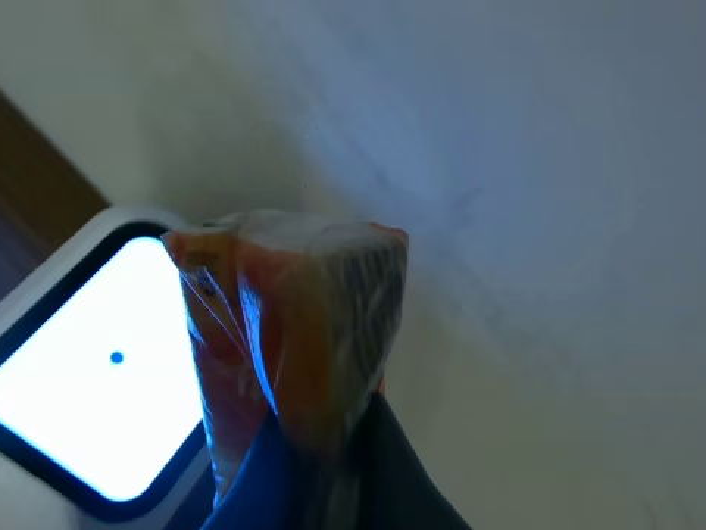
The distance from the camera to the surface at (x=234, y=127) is 8 inches.
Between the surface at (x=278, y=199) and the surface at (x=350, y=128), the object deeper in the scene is the surface at (x=278, y=199).
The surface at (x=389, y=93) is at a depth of 6 inches.
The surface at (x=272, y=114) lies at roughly 7 inches from the camera.
